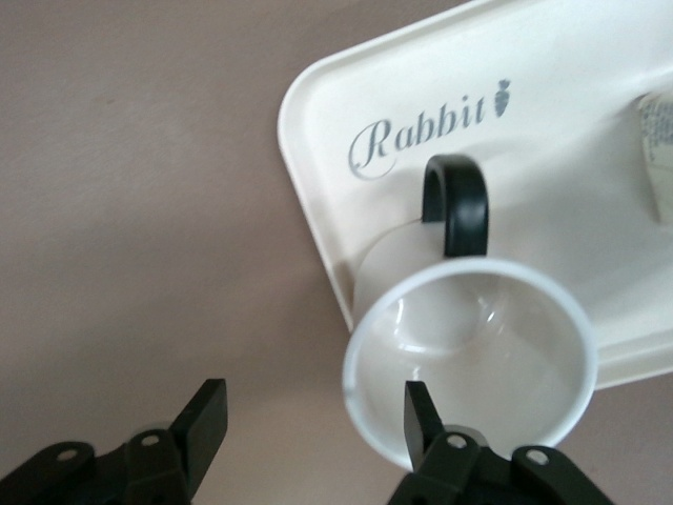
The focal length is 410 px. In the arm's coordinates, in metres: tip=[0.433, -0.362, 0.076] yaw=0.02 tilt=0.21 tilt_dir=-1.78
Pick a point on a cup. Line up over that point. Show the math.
Cup: at (470, 323)
Where the gripper would land: (328, 320)
Offset right in the picture ≈ 0.083 m
Offset up in the picture ≈ 0.000 m
Picture right, in the arm's axes = (cos(yaw), sin(yaw)) = (cos(0.02), sin(0.02)) = (1.000, 0.020)
Picture up, in the arm's axes = (-sin(yaw), cos(yaw)) = (-0.020, 1.000)
Move = offset right * picture right + offset up * picture up = 0.083 * (1.000, 0.020) + 0.000 * (-0.020, 1.000) = (0.083, 0.002) m
Target = tip + move = (0.433, -0.362) + (0.083, 0.002) = (0.516, -0.360) m
Length of the move = sqrt(0.083^2 + 0.002^2) = 0.083 m
Lined up already (within 0.02 m)? 0.083 >= 0.02, so no
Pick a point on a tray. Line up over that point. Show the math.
Tray: at (529, 86)
Where the gripper would land: (328, 320)
Offset right in the picture ≈ 0.102 m
Offset up in the picture ≈ 0.128 m
Picture right, in the arm's axes = (cos(yaw), sin(yaw)) = (cos(0.02), sin(0.02)) = (1.000, 0.020)
Picture up, in the arm's axes = (-sin(yaw), cos(yaw)) = (-0.020, 1.000)
Move = offset right * picture right + offset up * picture up = 0.102 * (1.000, 0.020) + 0.128 * (-0.020, 1.000) = (0.099, 0.130) m
Target = tip + move = (0.433, -0.362) + (0.099, 0.130) = (0.532, -0.232) m
Length of the move = sqrt(0.099^2 + 0.130^2) = 0.163 m
Lined up already (within 0.02 m)? 0.163 >= 0.02, so no
